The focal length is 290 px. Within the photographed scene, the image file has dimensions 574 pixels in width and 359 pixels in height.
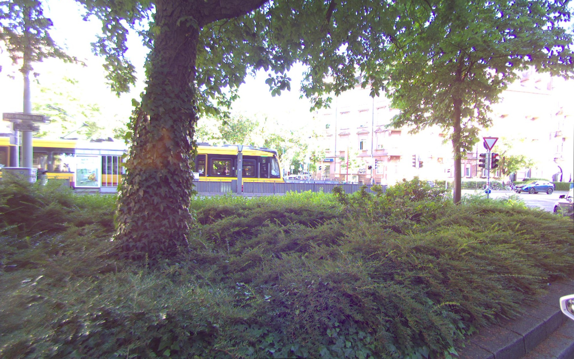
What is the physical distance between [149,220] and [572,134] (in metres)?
71.7

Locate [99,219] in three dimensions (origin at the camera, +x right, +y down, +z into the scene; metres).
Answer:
(-3.03, 0.58, 4.70)

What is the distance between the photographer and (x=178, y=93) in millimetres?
3480

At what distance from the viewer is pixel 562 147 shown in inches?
2030

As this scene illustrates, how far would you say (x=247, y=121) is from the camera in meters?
38.3

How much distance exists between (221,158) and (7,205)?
54.6 feet

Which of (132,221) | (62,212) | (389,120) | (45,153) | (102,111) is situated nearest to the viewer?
(132,221)

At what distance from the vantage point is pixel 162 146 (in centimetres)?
335

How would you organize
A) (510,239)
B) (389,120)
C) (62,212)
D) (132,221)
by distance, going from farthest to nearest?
(389,120)
(62,212)
(510,239)
(132,221)

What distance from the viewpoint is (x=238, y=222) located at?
186 inches

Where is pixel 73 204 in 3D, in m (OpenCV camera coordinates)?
(-3.96, 0.40, 5.42)

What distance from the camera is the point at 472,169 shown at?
47.5 m

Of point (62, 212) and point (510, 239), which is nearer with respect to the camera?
point (510, 239)

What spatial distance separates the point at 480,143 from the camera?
642 inches

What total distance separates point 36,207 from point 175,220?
9.27ft

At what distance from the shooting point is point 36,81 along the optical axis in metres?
6.49

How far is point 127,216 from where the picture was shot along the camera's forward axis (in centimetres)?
322

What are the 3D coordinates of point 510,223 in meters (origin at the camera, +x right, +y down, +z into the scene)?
(3.83, 0.70, 5.10)

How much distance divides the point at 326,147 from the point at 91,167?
39.2m

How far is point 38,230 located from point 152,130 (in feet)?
8.24

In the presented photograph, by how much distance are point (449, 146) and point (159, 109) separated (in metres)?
9.41

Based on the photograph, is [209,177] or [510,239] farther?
[209,177]

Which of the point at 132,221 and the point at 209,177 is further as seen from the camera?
the point at 209,177
